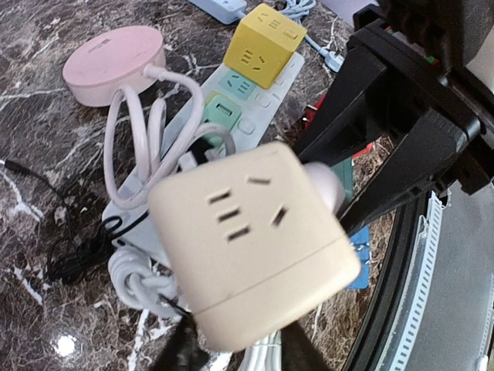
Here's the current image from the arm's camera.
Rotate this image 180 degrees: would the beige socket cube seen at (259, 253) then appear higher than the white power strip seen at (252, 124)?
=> yes
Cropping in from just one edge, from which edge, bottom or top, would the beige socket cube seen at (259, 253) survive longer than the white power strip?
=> top
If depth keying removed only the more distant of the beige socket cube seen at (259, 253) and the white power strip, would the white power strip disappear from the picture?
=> yes
